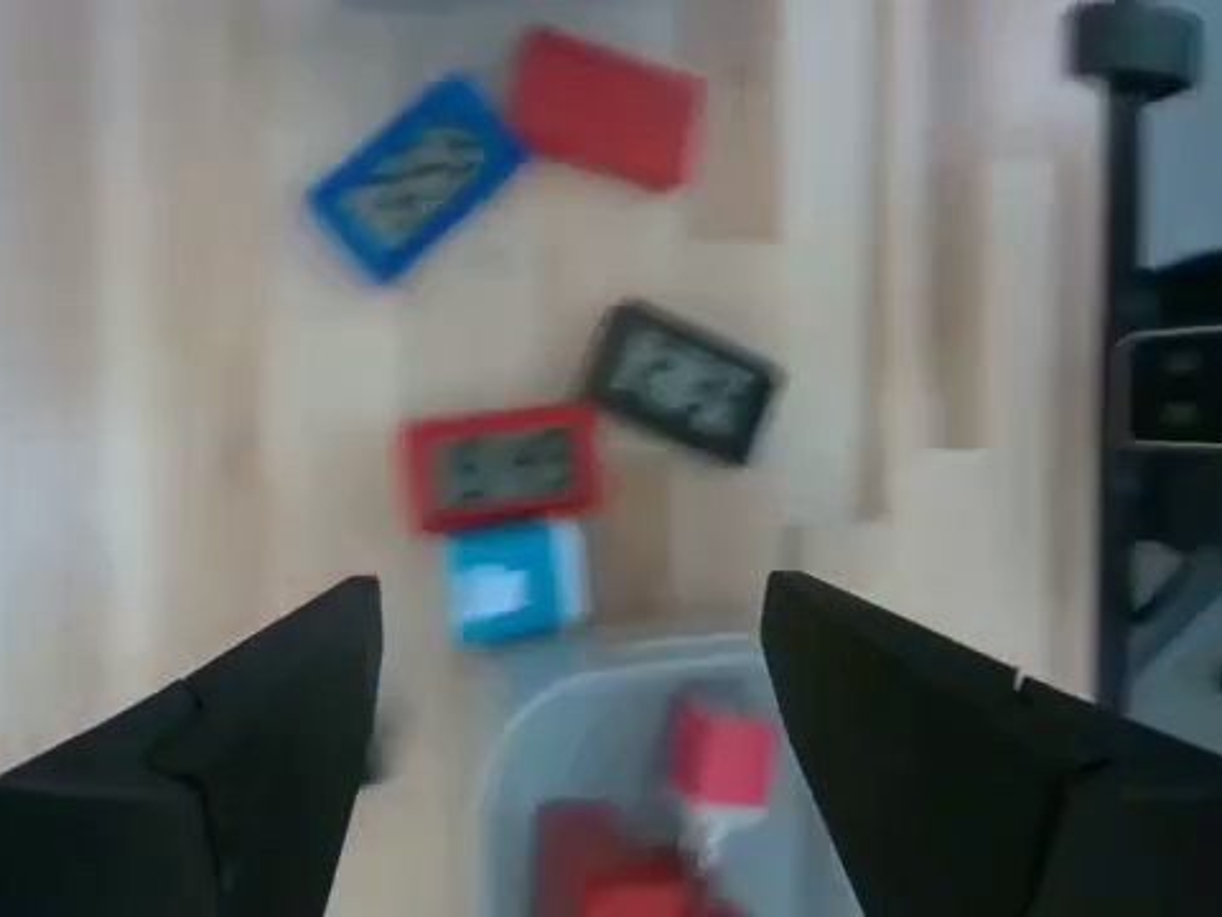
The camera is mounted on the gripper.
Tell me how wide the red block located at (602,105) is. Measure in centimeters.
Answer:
roughly 3.6 cm
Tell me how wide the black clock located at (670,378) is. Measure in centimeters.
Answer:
roughly 3.8 cm
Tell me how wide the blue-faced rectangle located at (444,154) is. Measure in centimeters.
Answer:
roughly 3.4 cm
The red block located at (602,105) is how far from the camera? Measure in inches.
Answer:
roughly 10.3 in
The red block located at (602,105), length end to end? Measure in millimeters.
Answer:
roughly 61 mm
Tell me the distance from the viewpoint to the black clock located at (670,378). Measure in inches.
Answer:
roughly 10.9 in
